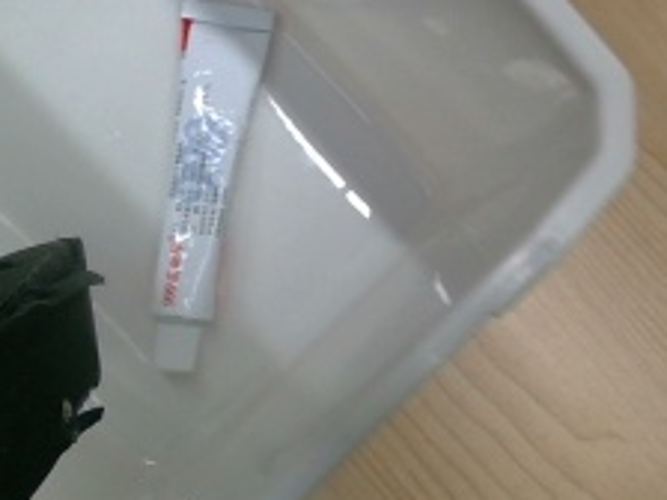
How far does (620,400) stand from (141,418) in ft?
0.587

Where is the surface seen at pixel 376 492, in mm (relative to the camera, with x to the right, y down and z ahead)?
(16, 89, 241)

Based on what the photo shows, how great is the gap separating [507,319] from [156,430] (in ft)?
0.444

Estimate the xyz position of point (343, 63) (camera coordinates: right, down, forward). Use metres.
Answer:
(0.004, -0.071, 0.245)

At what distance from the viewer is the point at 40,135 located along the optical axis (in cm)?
24.0

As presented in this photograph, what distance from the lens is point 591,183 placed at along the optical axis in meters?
0.133

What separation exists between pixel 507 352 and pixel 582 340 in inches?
1.16

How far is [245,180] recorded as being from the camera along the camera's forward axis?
243 millimetres

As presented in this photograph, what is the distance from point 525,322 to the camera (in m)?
0.245

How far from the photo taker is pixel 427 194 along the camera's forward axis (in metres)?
0.244

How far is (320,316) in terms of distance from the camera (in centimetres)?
24.1

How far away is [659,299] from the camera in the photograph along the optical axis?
0.248 m

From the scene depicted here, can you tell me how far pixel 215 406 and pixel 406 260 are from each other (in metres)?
0.087

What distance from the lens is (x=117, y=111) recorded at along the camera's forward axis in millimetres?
242

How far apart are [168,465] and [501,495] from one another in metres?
0.123

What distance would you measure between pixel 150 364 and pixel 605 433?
0.565 feet

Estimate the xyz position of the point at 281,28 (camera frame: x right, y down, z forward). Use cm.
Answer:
(-2.0, -8.5, 24.5)

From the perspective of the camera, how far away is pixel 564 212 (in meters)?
0.134
